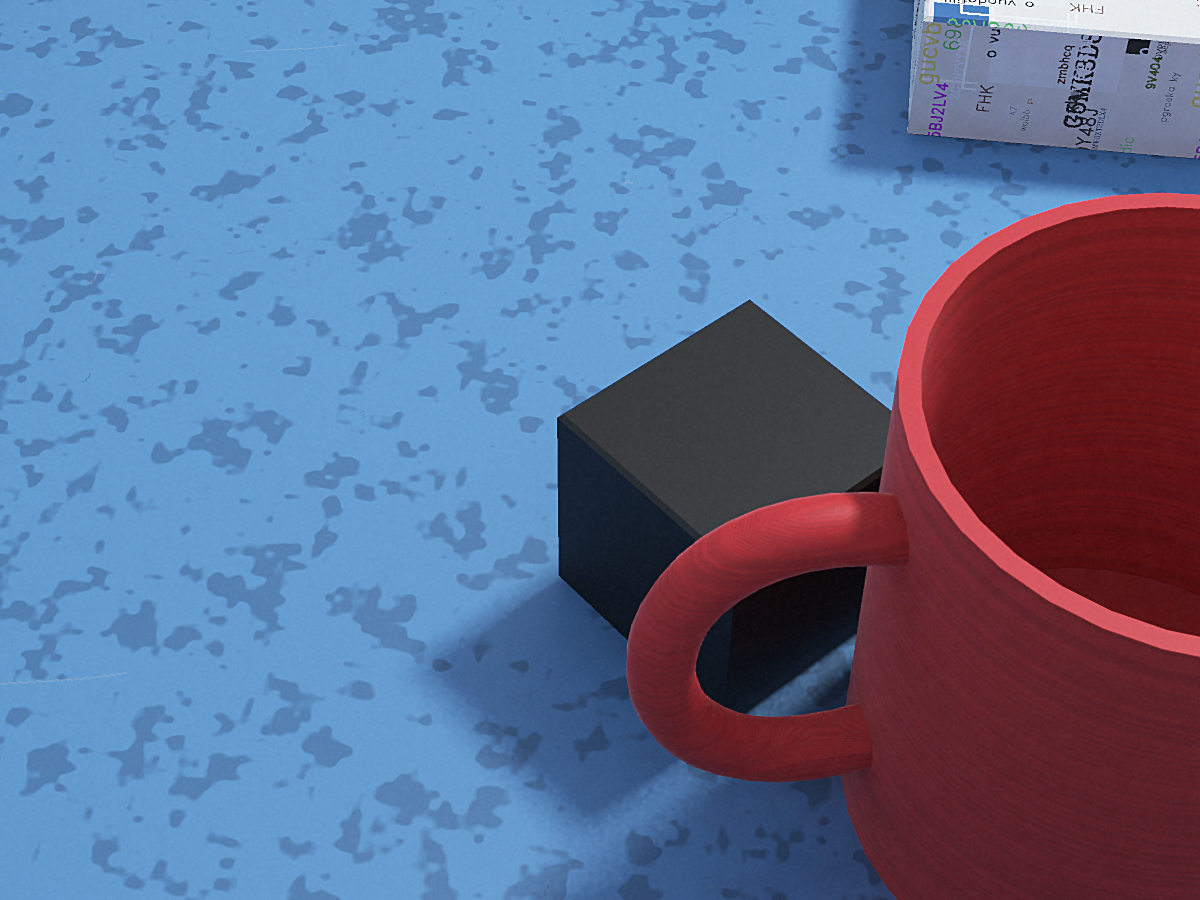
How far are the cube at x=708, y=469 and the mug at x=961, y=636 from each other? (in millimetres)
66

How far are the spot at pixel x=1123, y=620 and the spot at pixel x=877, y=459 from each other? (in millimetres)
82

How far are the spot at pixel x=1050, y=222 and the spot at pixel x=963, y=627 from each other? (in millimetres)
64

How far are the spot at pixel x=1169, y=39 and the spot at pixel x=823, y=350 from each other? (in millimetres)
95

Does the mug at x=961, y=636 sit beyond the 120 millimetres mark from the camera? True or false?
true

Tell me the distance between the camera and the cube at x=708, y=469. (in millimetres)
342

Estimate the depth separation of the spot at pixel x=1050, y=222 relative to the spot at pixel x=1123, y=620. (in millimetres)
47

Please tell me whether the spot at pixel x=823, y=350 or the spot at pixel x=877, y=459 is farther from the camera.
spot at pixel x=823, y=350

